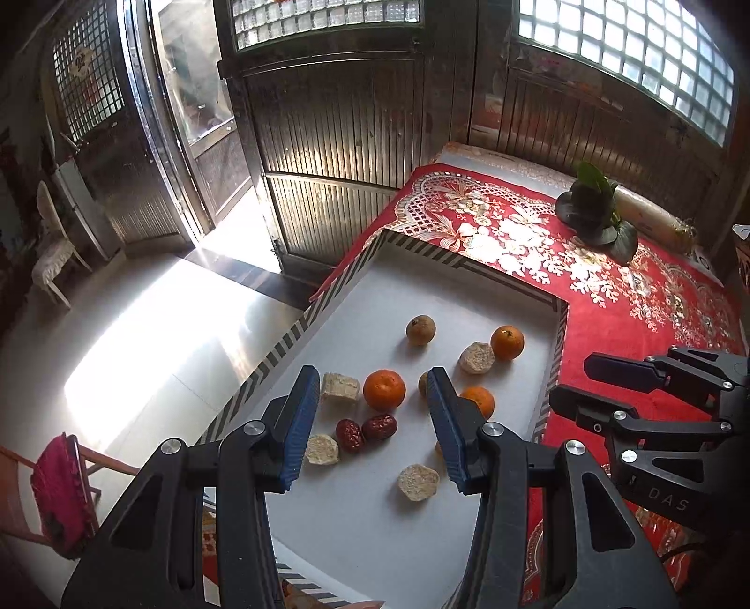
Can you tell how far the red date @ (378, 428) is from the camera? Depth: 21 cm.
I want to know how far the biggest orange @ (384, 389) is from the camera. 21 cm from the camera.
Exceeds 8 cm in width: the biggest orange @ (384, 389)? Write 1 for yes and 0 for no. 0
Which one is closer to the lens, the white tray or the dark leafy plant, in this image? The white tray.
